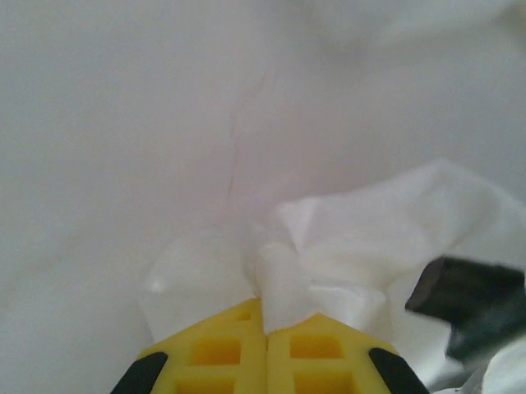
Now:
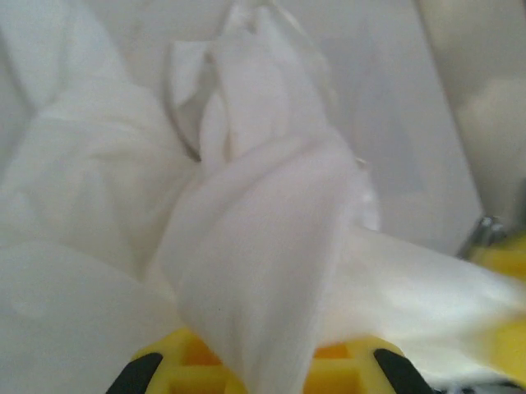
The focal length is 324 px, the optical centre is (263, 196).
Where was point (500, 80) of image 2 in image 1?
out of view
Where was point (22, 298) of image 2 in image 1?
out of view
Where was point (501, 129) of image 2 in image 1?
out of view
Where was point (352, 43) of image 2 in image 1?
[438, 113]
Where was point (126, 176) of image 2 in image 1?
hidden
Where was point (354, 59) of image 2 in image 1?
[443, 129]
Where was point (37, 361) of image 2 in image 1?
out of view
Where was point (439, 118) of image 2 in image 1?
out of view
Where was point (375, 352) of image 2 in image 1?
on the gripper
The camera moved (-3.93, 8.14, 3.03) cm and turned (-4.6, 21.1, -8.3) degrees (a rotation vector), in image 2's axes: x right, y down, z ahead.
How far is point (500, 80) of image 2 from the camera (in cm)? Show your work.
Same point in image 1: out of view, so can't triangulate
Depth by eye ≈ 55.6 cm
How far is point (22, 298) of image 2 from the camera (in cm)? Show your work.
Same point in image 1: out of view, so can't triangulate
Depth by eye ≈ 17.8 cm
